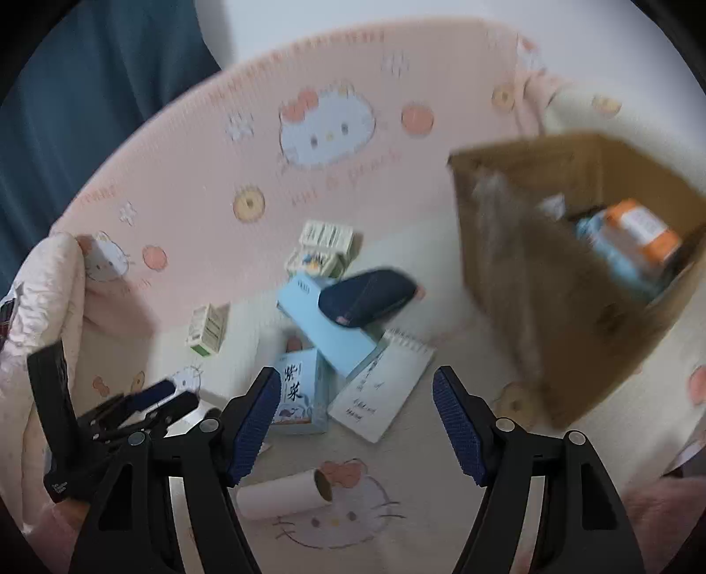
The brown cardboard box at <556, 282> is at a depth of 16.0 centimeters.
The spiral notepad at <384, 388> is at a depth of 31.1 centimeters.
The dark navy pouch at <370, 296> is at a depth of 34.5 centimeters.
